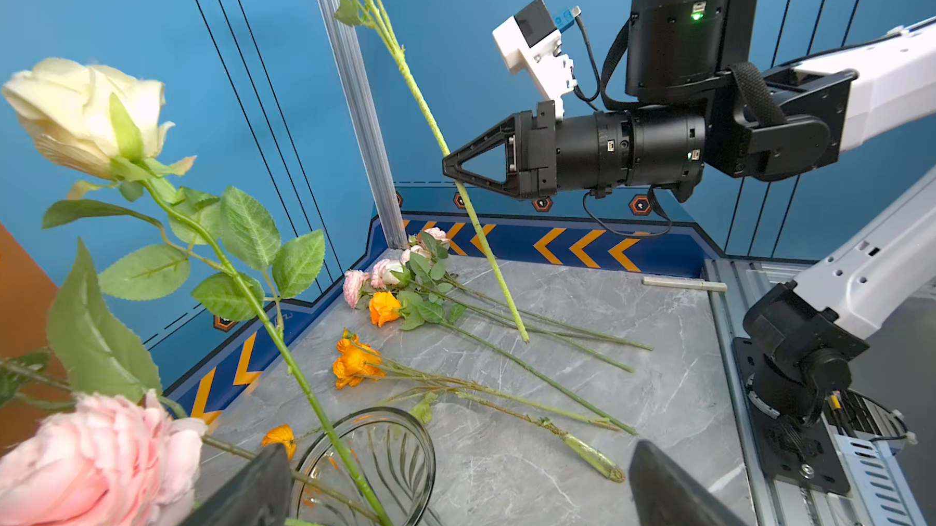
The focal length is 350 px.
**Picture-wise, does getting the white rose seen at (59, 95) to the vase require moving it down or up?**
Down

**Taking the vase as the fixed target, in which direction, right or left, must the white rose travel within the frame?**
Right

